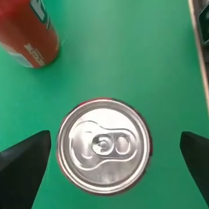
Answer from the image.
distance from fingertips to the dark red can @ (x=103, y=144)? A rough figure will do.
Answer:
About 9 millimeters
